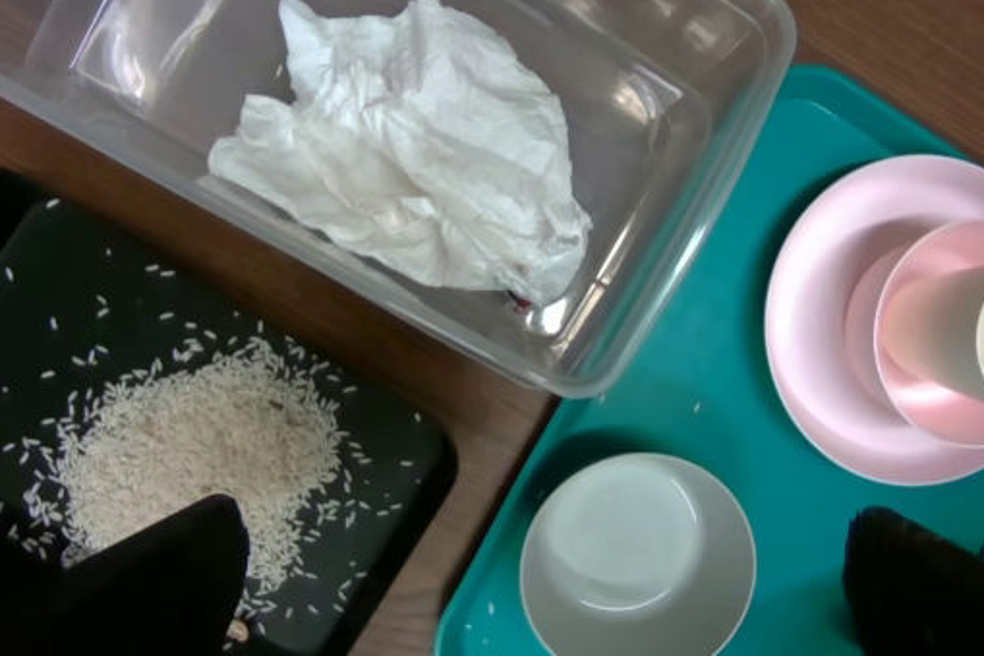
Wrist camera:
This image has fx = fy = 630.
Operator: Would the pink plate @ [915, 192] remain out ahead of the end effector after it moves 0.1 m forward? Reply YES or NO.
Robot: YES
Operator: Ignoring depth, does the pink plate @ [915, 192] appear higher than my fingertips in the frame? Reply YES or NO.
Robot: YES
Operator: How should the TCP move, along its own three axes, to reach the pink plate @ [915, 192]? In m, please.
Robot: right 0.213, down 0.026, forward 0.285
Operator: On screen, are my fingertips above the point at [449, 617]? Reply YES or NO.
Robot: YES
